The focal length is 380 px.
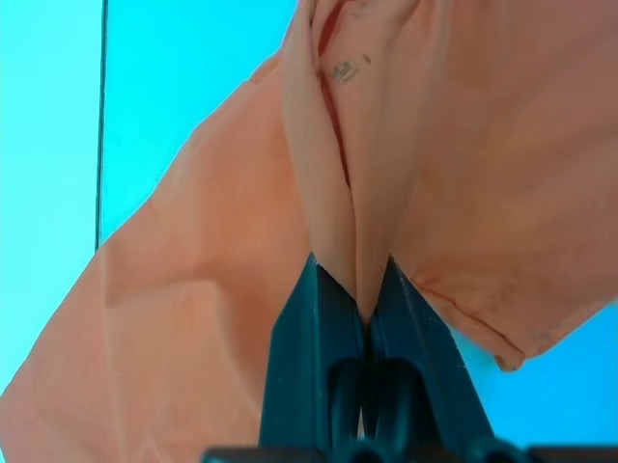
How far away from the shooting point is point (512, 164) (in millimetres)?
138

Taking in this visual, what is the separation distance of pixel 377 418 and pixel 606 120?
14.1 cm

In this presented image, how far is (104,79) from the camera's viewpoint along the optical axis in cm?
23.5

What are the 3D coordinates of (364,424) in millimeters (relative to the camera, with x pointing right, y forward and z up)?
(10, 69, -35)

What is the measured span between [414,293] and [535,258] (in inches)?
3.54

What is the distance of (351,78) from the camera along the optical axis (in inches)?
2.98

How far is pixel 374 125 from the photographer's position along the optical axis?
7.2cm

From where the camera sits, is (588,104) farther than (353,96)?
Yes

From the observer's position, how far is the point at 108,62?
0.235m

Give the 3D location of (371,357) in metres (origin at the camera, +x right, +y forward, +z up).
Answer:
(0.011, 0.066, -0.022)

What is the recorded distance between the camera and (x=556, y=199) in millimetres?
136

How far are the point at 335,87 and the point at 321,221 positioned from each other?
0.091ft

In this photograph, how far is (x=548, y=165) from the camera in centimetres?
13.8

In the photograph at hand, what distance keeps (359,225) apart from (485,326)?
0.091m

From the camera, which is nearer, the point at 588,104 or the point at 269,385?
the point at 269,385

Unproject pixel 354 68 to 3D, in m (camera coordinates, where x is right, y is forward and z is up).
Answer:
(0.009, 0.076, 0.033)

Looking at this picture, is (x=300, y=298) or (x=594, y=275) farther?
(x=594, y=275)

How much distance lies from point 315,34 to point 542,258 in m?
0.111

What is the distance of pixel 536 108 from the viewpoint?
0.461 ft

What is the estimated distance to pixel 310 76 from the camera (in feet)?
0.258
